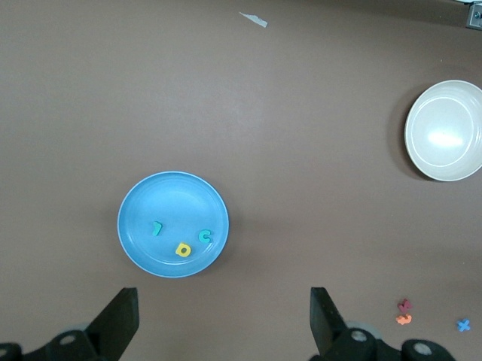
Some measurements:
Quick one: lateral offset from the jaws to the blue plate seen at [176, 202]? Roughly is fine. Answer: left 5 inches
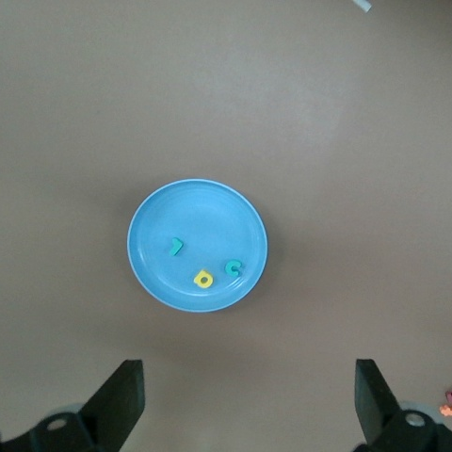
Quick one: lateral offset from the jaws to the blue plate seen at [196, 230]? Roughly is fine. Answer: left 4 inches
